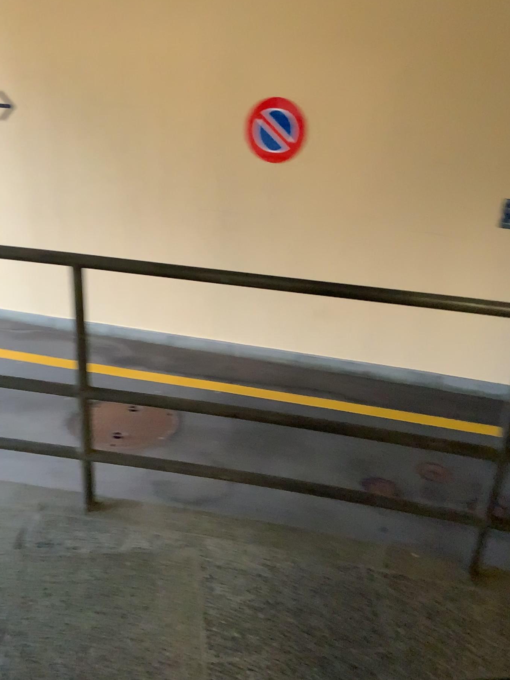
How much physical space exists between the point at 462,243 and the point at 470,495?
212 centimetres

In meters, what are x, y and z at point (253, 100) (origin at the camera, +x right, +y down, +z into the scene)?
(-0.01, -1.95, 4.86)

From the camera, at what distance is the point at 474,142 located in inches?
177

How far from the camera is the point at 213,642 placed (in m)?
1.66

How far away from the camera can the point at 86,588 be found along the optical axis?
1808 millimetres

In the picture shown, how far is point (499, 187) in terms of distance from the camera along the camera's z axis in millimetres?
4585

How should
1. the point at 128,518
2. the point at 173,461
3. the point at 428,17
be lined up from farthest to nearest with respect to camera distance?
the point at 428,17 → the point at 128,518 → the point at 173,461

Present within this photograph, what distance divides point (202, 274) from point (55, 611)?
1063 mm

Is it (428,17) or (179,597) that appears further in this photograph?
(428,17)

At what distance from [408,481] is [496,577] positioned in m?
1.89

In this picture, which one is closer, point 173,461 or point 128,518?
point 173,461

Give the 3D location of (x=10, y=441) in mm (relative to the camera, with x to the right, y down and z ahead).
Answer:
(-742, 308, 1814)

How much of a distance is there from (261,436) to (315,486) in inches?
99.4

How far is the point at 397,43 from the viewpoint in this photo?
14.4 ft

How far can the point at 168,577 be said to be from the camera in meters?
1.87

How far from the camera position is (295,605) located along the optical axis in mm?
1805

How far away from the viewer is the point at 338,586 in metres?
1.89

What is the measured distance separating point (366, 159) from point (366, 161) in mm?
22

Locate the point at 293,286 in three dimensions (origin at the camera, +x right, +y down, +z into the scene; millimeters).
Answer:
(113, -160, 1778)

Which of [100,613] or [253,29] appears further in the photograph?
[253,29]

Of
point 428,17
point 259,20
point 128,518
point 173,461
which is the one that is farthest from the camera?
point 259,20

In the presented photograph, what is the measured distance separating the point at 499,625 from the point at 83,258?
1.66 metres

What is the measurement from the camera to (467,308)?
152 centimetres
